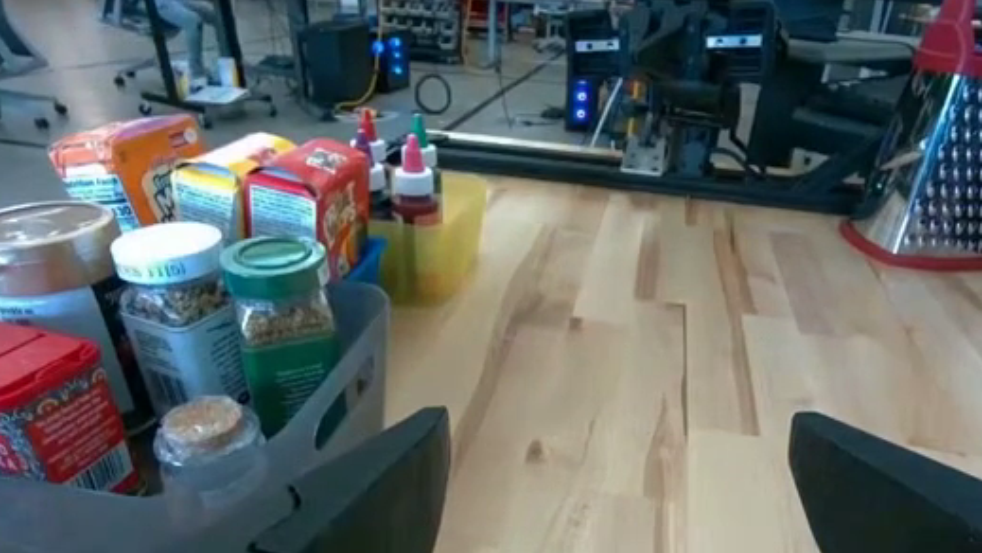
From the fingertips, the distance to the red tin near (27,413) comes to 10.0 inches.
